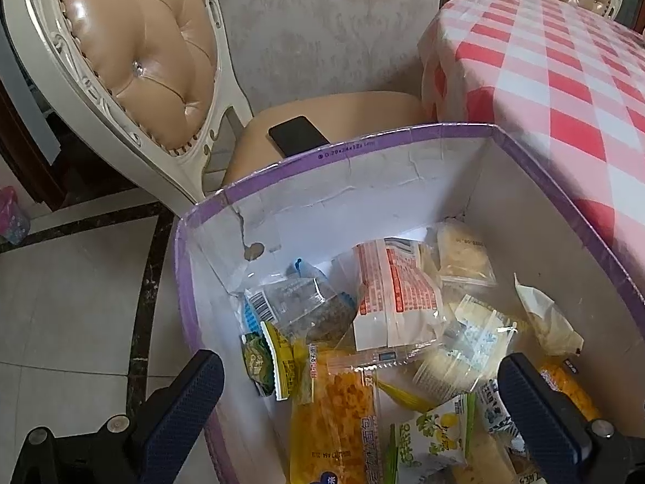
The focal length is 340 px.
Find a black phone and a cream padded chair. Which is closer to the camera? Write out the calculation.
Black phone: at (300, 134), depth ≈ 57.9 cm
Cream padded chair: at (146, 55), depth ≈ 30.6 cm
Depths: 30.6 < 57.9
Closer: cream padded chair
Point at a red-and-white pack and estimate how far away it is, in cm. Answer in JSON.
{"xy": [395, 290], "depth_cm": 19.5}
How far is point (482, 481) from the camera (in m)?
0.164
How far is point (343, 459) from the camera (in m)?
0.176
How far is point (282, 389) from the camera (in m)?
0.194
